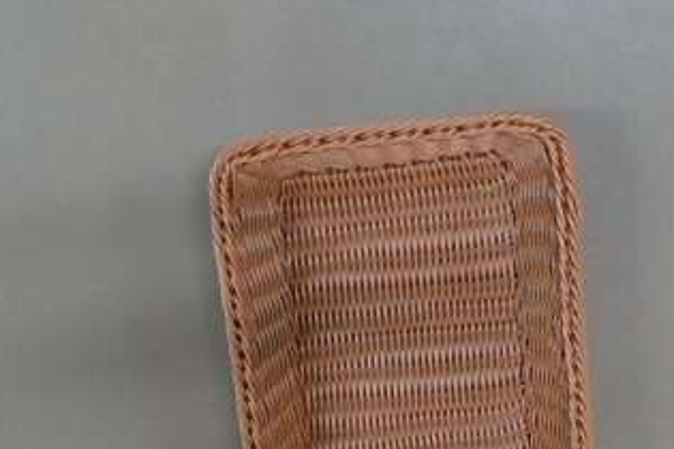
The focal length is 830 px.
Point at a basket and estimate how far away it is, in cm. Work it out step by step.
Pixel: (399, 261)
Edge pixels: (234, 372), (584, 342)
Size in pixels = √((584 − 234)² + (372 − 342)²) = 351 px
Real size ≈ 23.9 cm
Distance from the camera = focal length × real size / size in pixels = 830 × 23.9 / 351 = 56.5 cm
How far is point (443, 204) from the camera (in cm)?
60.0
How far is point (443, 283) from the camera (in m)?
0.609
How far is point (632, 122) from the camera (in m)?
0.592
